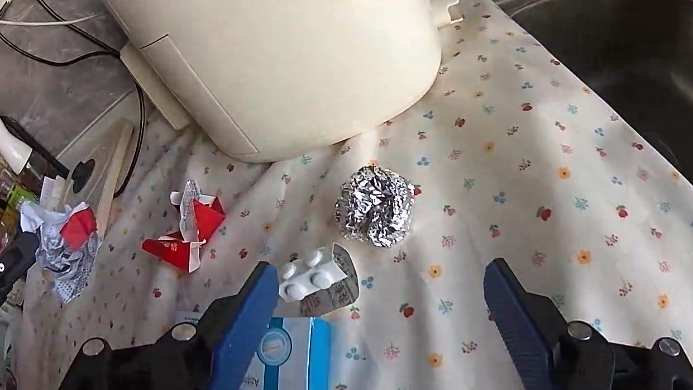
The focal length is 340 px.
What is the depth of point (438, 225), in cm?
18.9
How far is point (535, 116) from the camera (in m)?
0.190
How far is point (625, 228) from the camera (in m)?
0.139
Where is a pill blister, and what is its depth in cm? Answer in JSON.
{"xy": [317, 279], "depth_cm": 16.7}
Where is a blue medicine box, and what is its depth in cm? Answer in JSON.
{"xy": [279, 382], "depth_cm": 14.0}
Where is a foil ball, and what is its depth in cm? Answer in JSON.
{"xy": [376, 206], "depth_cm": 17.5}
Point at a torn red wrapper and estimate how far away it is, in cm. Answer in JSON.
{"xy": [186, 230], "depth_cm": 21.6}
